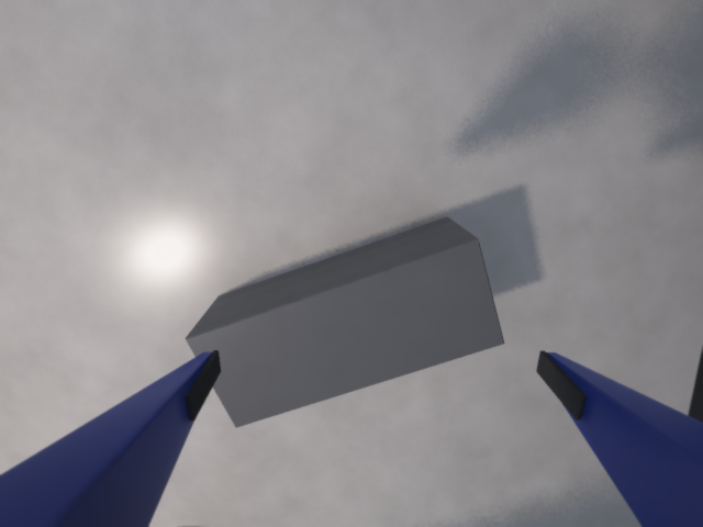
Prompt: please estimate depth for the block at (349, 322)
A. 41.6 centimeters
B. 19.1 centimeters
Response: B

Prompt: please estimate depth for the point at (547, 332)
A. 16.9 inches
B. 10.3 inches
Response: B

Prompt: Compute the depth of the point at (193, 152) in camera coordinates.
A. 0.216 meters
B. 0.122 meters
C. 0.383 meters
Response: A

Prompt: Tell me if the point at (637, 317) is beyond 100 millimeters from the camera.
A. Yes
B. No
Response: A

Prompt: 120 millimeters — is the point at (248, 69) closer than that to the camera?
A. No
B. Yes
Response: A

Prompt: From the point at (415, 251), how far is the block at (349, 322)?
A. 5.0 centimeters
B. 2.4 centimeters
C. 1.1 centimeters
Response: A

